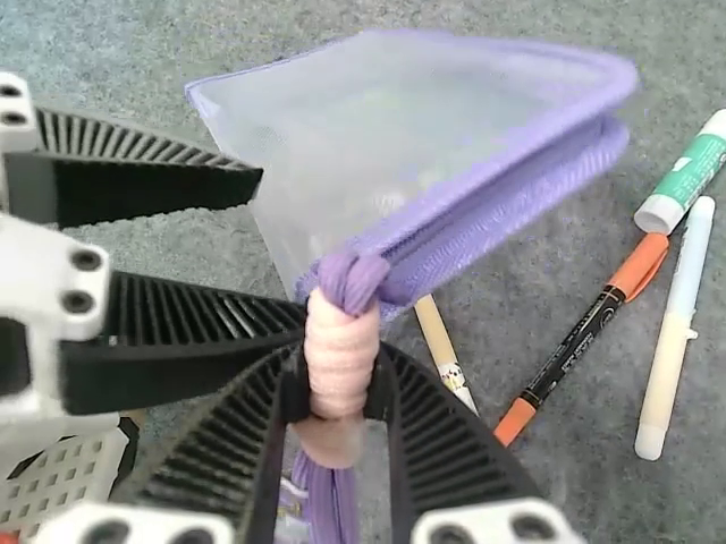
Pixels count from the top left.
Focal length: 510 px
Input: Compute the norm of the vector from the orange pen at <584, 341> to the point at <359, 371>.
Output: 18.1 cm.
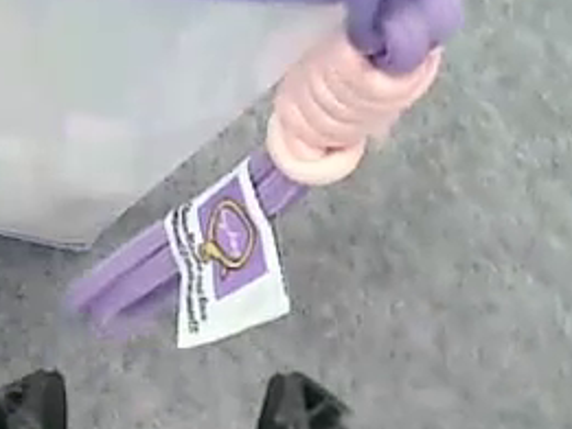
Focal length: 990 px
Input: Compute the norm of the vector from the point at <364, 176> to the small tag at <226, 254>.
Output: 18.2 cm.
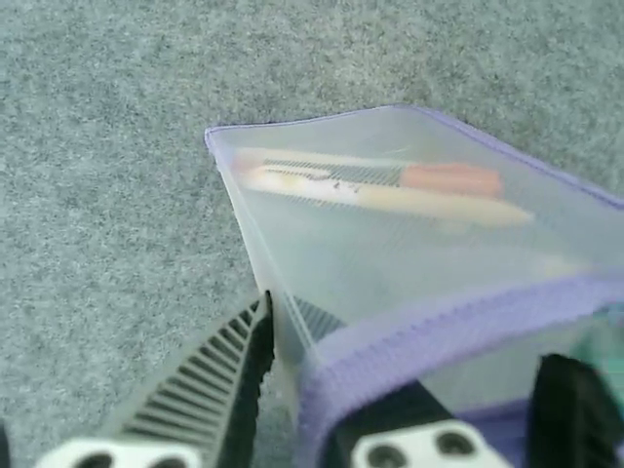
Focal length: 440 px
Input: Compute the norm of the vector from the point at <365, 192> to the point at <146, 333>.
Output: 14.9 cm.
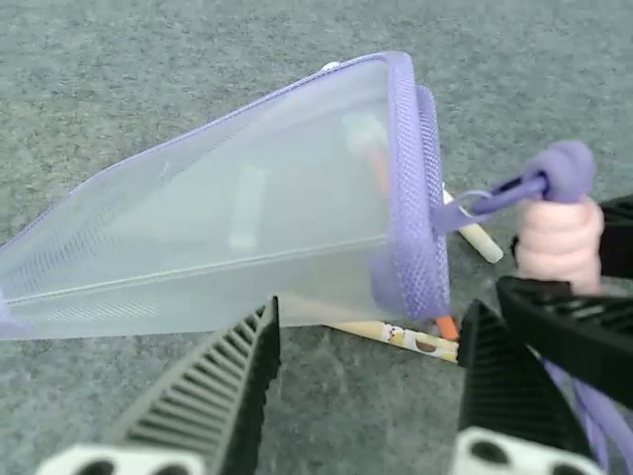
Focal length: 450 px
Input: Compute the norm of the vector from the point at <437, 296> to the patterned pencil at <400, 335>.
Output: 14.3 cm.
